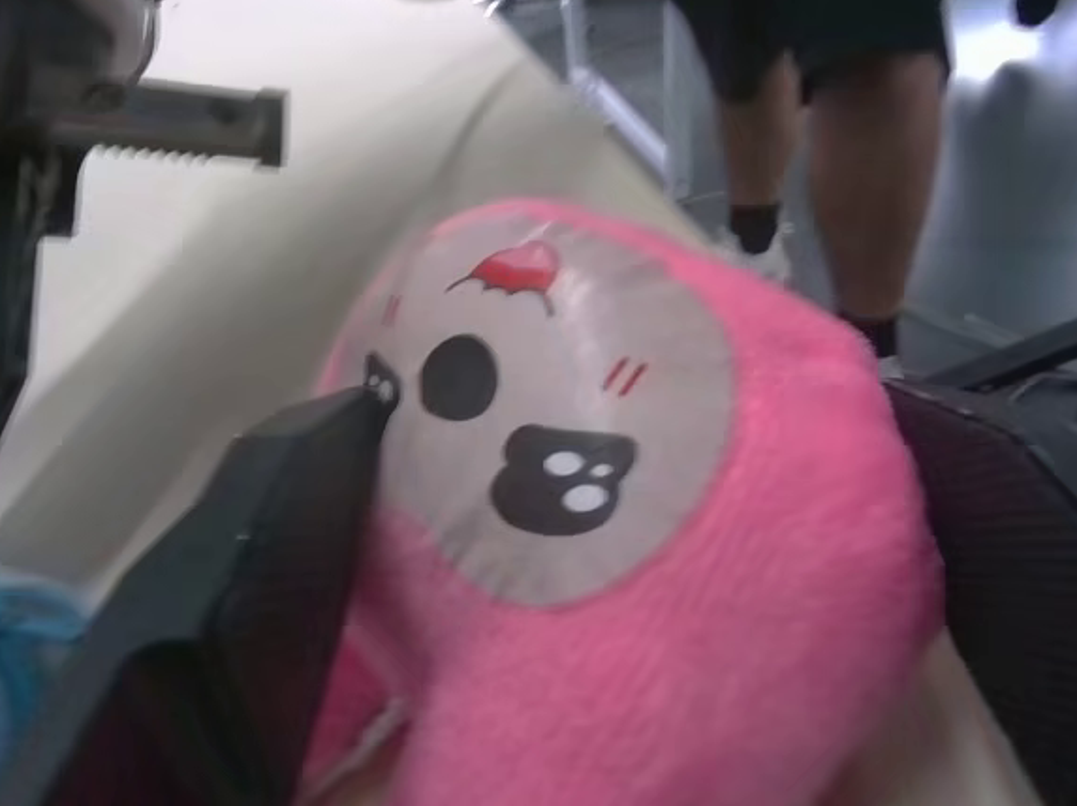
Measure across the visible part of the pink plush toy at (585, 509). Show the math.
Actual size ~ 6.0 cm
Edge pixels: (377, 498), (925, 528)
Size in the image = sqrt((925 - 377)**2 + (528 - 498)**2) = 549 px
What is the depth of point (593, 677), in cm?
6.7
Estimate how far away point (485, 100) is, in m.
0.304
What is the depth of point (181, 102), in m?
0.130
